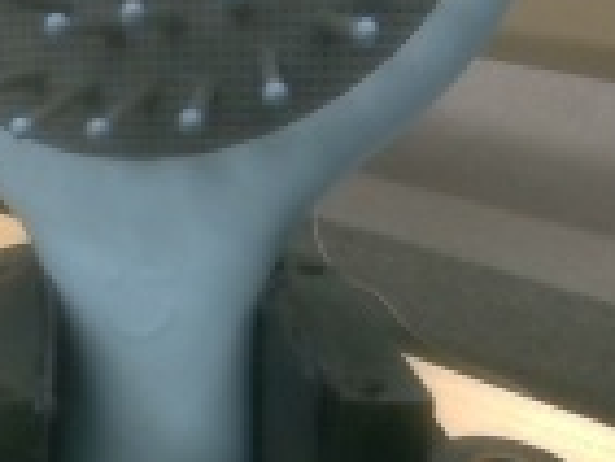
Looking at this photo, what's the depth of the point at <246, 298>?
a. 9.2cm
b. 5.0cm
a
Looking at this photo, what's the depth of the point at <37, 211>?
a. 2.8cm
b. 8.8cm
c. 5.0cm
b
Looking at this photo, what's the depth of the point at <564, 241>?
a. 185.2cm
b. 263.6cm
a
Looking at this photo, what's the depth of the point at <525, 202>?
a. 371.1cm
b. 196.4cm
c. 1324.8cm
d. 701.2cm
b
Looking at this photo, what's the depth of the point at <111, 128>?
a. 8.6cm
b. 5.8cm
a
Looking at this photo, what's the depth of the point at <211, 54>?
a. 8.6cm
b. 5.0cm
a
